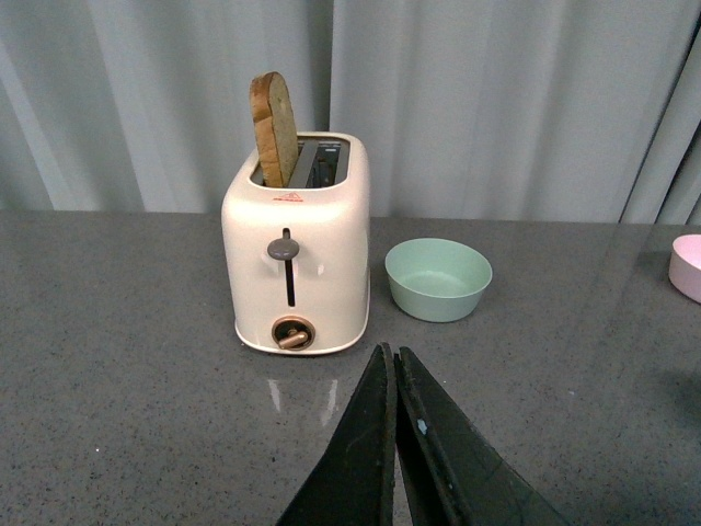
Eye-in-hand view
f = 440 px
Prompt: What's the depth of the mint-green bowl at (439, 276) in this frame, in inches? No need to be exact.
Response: In camera coordinates, the mint-green bowl at (439, 276) has a depth of 22 in.

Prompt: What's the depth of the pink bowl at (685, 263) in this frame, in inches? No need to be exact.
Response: In camera coordinates, the pink bowl at (685, 263) has a depth of 21 in.

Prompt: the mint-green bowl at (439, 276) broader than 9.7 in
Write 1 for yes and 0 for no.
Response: 0

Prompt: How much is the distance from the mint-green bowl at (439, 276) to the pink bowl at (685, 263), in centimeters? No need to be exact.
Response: The direct distance between the mint-green bowl at (439, 276) and the pink bowl at (685, 263) works out to 30 cm.

